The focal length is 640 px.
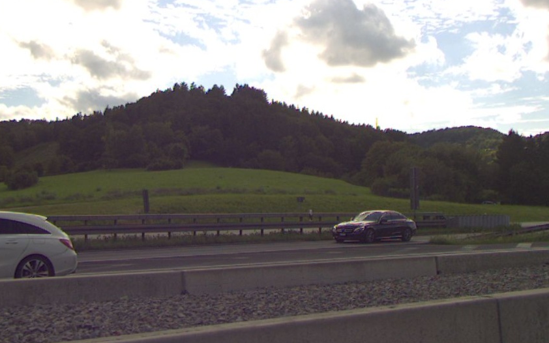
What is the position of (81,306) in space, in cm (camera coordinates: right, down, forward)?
(-143, 95, 455)

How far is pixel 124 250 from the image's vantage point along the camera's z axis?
1210 cm

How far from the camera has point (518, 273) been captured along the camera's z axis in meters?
7.28

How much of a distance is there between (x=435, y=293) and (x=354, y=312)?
1.17m

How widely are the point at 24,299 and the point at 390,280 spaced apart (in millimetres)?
3580

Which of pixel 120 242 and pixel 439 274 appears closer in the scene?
pixel 439 274

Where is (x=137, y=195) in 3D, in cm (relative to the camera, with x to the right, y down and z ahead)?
(-1090, 185, 4992)

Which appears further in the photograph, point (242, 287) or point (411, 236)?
point (411, 236)

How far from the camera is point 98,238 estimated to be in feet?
38.5

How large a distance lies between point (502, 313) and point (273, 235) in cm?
2555

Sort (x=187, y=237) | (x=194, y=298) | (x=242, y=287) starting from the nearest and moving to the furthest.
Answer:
(x=194, y=298)
(x=242, y=287)
(x=187, y=237)

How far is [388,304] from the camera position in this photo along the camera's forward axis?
5082 millimetres

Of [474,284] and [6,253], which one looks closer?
[474,284]

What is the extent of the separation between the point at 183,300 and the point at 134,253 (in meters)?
7.56

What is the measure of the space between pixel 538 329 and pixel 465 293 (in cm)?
116

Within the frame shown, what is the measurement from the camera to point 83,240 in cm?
1156

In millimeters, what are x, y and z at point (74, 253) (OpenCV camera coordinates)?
(-3709, 1457, 11418)

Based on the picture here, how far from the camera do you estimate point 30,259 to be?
35.8ft

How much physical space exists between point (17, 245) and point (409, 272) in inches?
269

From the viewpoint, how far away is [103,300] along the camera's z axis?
484cm

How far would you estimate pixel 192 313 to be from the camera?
441 centimetres

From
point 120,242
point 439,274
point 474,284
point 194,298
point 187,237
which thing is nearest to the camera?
point 194,298

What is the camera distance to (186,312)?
4398mm
